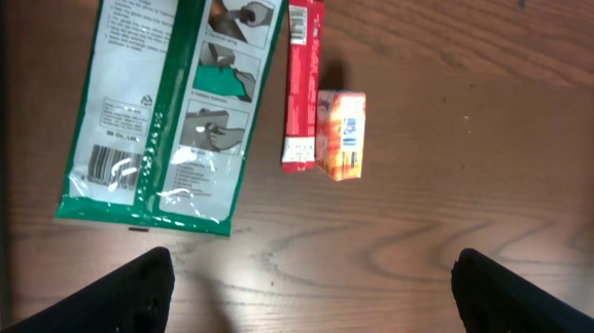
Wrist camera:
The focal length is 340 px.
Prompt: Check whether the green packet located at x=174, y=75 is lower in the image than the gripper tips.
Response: No

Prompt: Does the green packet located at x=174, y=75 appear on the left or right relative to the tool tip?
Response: Left

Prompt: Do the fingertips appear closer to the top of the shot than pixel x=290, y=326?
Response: Yes

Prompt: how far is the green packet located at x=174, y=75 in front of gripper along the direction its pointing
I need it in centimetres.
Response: 19.1 centimetres

